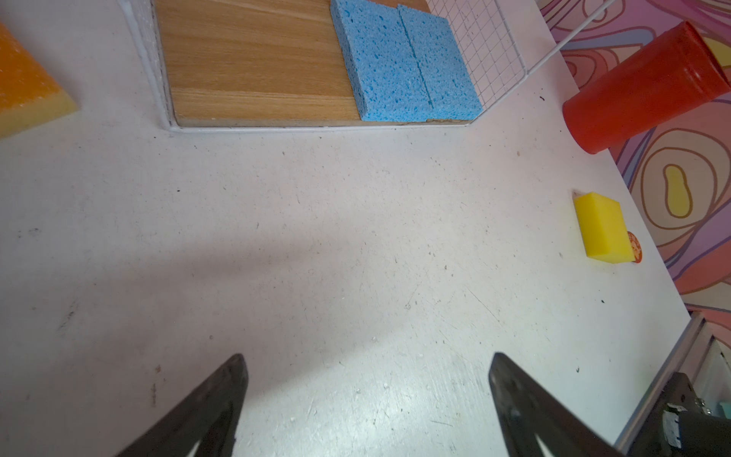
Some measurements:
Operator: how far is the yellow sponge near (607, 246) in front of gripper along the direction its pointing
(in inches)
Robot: Something like 8.8 inches.
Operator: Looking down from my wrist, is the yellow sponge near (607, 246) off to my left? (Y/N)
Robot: N
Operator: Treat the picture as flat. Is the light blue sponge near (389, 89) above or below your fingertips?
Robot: In the picture, the light blue sponge near (389, 89) is above the fingertips.
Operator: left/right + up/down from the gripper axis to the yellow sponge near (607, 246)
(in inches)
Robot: Move 12.5 inches right and 3.4 inches down.
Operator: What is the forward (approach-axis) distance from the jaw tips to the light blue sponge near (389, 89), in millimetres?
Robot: 196 millimetres ahead.
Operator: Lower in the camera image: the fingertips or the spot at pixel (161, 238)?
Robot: The fingertips are lower in the camera image.
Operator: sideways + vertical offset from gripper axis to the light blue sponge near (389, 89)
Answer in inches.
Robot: Go 0.9 inches right and 3.4 inches up.
